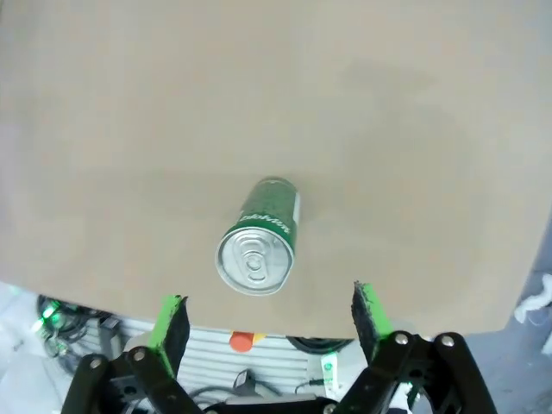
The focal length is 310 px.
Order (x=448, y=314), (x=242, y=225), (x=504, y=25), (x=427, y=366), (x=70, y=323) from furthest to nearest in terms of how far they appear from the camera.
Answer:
1. (x=70, y=323)
2. (x=448, y=314)
3. (x=504, y=25)
4. (x=242, y=225)
5. (x=427, y=366)

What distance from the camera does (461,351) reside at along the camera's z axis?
8.4 cm

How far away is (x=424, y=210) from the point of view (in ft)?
1.021

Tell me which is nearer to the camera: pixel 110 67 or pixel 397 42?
pixel 397 42

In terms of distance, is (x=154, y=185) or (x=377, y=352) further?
(x=154, y=185)

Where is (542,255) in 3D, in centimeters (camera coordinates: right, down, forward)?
(141.7, 22.5, 119.5)

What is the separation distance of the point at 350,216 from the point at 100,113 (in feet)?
1.017

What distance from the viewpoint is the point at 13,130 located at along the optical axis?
1.082 ft

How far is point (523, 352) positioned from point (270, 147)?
2.216 meters

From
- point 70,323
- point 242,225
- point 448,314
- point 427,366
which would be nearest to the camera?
point 427,366

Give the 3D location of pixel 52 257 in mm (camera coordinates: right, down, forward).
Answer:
(-352, 70, 398)

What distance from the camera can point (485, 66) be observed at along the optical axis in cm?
24.6

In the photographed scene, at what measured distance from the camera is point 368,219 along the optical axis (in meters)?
0.322

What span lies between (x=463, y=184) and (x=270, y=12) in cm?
26.9

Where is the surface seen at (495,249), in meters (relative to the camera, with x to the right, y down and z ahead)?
(0.275, 0.045, 0.317)

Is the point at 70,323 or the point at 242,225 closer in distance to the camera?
the point at 242,225

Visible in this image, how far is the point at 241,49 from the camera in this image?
0.900 ft

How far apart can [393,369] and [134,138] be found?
0.334 meters

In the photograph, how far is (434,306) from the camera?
35.5 centimetres

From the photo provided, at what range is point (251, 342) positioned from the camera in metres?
0.457

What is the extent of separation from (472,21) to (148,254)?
0.465 meters

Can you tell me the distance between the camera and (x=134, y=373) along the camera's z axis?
3.22 inches

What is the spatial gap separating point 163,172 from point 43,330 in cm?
60.0
